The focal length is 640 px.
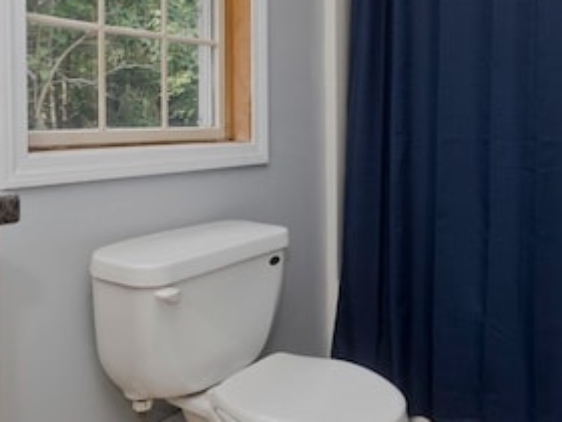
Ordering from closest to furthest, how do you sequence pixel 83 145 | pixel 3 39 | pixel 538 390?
pixel 3 39
pixel 83 145
pixel 538 390

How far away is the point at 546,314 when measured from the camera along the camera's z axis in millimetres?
1819

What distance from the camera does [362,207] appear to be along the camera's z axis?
213 cm

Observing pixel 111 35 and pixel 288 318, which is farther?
pixel 288 318

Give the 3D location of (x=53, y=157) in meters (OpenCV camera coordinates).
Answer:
(-0.48, -0.12, 1.42)

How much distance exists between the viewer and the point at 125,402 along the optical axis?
164 centimetres

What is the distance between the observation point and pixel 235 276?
60.5 inches

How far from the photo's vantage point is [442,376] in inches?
80.4

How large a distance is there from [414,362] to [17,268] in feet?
4.20

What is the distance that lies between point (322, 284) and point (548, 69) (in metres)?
1.03

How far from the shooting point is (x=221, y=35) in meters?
1.90

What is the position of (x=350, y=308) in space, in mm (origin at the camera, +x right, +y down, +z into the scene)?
(244, 331, 2197)

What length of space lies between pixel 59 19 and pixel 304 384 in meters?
1.00

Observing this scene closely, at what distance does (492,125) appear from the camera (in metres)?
1.86

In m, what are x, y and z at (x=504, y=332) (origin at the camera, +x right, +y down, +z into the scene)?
(0.68, 0.37, 1.90)

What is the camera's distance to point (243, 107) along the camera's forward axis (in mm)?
1908

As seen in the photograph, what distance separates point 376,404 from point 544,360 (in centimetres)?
75

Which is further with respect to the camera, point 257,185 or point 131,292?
point 257,185

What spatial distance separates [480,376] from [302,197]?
0.80 metres

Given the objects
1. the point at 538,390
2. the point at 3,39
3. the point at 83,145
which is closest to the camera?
the point at 3,39

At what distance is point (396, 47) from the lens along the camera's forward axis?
2.03 meters

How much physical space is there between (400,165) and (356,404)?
3.02 ft
